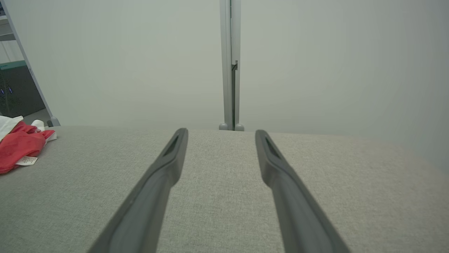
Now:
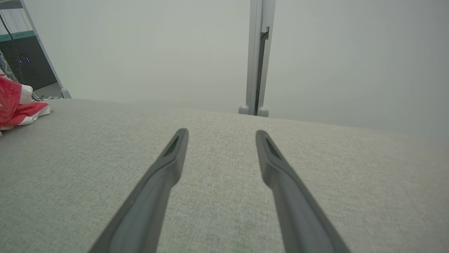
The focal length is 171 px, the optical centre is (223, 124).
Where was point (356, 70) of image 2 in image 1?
[307, 90]
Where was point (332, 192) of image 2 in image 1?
hidden
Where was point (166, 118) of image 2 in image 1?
[159, 136]
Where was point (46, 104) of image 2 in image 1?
[53, 131]
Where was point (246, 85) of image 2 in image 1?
[224, 107]
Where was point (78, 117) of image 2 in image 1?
[83, 140]
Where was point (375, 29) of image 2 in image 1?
[316, 60]
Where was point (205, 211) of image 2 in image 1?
[191, 192]
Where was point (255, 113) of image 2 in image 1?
[233, 129]
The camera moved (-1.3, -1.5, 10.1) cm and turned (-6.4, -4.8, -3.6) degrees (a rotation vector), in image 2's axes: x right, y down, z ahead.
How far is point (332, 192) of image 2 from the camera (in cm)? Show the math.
In image 1: hidden, so can't triangulate
Depth ≈ 18.0 cm
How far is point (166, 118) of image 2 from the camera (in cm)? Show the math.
In image 1: (159, 136)
Lens distortion: small
With the camera's turn undone = (159, 136) rotated by (6.4, 4.8, 3.6) degrees = (175, 113)
Disparity in x = 175 - 166 = 9 px, too small to triangulate
Depth ≈ 33.5 cm
